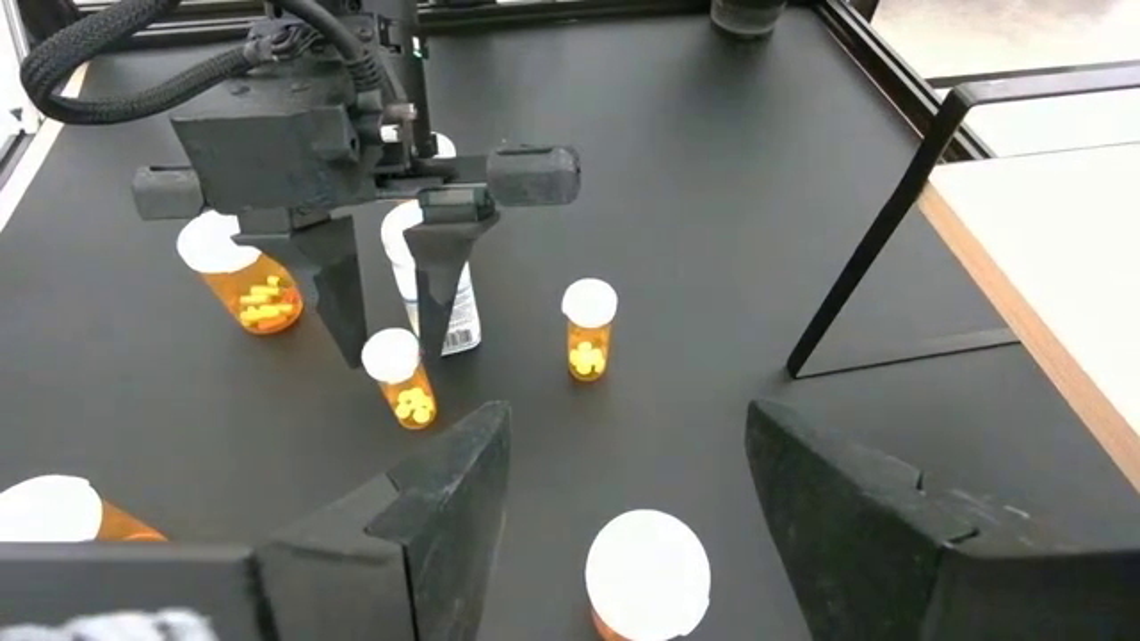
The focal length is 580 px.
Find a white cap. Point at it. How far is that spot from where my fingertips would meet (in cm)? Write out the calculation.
Where the fingertips would meet: at (628, 421), depth ≈ 10.9 cm
White cap: at (647, 561), depth ≈ 20.8 cm
Ahead = object depth - fingertip depth = 20.8 - 10.9 = 9.9 cm
Right of the fingertips ≈ 1.7 cm
Down from the fingertips ≈ 6.8 cm
Total distance = √(ahead² + right² + down²) = √(9.9² + 1.7² + 6.8²) = 12.1 cm
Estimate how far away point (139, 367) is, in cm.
33.3
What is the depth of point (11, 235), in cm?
39.5
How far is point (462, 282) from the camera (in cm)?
30.4
